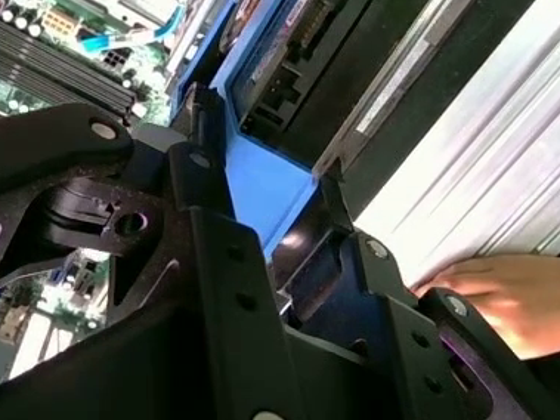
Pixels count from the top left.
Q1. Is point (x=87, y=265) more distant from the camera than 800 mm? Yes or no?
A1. No.

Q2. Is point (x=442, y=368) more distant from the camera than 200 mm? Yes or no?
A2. No.

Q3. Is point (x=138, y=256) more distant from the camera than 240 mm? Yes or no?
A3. No.

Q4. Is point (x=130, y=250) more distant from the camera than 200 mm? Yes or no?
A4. No.

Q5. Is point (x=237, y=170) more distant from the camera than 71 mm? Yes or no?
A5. Yes.

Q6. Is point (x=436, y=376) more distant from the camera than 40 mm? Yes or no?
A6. Yes.

